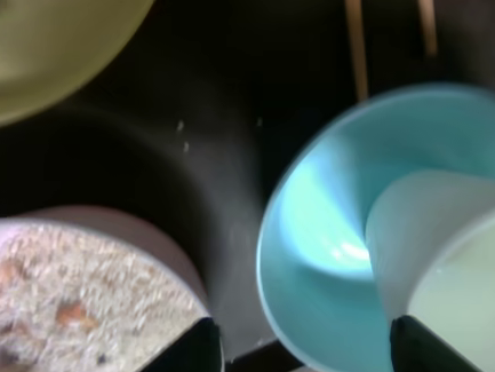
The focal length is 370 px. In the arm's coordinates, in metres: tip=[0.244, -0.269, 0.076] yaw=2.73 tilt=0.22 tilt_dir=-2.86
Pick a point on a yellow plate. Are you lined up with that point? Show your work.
Yellow plate: at (10, 66)
Where the gripper would land: (275, 241)
Gap right in the image ~ -0.093 m
Gap up in the image ~ 0.066 m
Image right, in the arm's axes = (cos(yaw), sin(yaw)) = (cos(2.73), sin(2.73)) = (-0.916, 0.400)
Image up, in the arm's axes = (-sin(yaw), cos(yaw)) = (-0.400, -0.916)
Move = gap right * image right + gap up * image up = -0.093 * (-0.916, 0.400) + 0.066 * (-0.400, -0.916) = (0.059, -0.098) m
Target = tip + move = (0.244, -0.269) + (0.059, -0.098) = (0.303, -0.367) m
Distance to move = sqrt(0.059**2 + (-0.098)**2) = 0.114 m
Lined up (within 0.02 m)? 0.114 >= 0.02, so no
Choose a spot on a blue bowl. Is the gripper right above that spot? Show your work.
Blue bowl: at (434, 127)
Where the gripper would land: (275, 241)
Gap right in the image ~ 0.067 m
Gap up in the image ~ 0.044 m
Image right, in the arm's axes = (cos(yaw), sin(yaw)) = (cos(2.73), sin(2.73)) = (-0.916, 0.400)
Image up, in the arm's axes = (-sin(yaw), cos(yaw)) = (-0.400, -0.916)
Move = gap right * image right + gap up * image up = 0.067 * (-0.916, 0.400) + 0.044 * (-0.400, -0.916) = (-0.079, -0.014) m
Target = tip + move = (0.244, -0.269) + (-0.079, -0.014) = (0.165, -0.283) m
Distance to move = sqrt((-0.079)**2 + (-0.014)**2) = 0.080 m
Lined up (within 0.02 m)? 0.080 >= 0.02, so no
